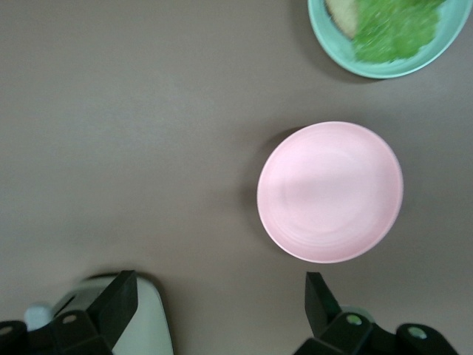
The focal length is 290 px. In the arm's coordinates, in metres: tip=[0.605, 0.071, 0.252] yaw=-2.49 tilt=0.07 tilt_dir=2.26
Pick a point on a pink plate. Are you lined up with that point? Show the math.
Pink plate: at (330, 183)
Spot straight below the gripper: (231, 196)
Error right in the image ≈ 0.142 m
Error up in the image ≈ 0.018 m
Image right, in the arm's axes = (cos(yaw), sin(yaw)) = (cos(-2.49), sin(-2.49)) = (-0.795, -0.606)
Image up, in the arm's axes = (-sin(yaw), cos(yaw)) = (0.606, -0.795)
Move = error right × image right + error up × image up = 0.142 × (-0.795, -0.606) + 0.018 × (0.606, -0.795) = (-0.102, -0.100) m
Target = tip + move = (0.605, 0.071) + (-0.102, -0.100) = (0.503, -0.029) m
Distance to move = √((-0.102)² + (-0.100)²) = 0.143 m
Lined up (within 0.02 m)? 0.143 ≥ 0.02, so no
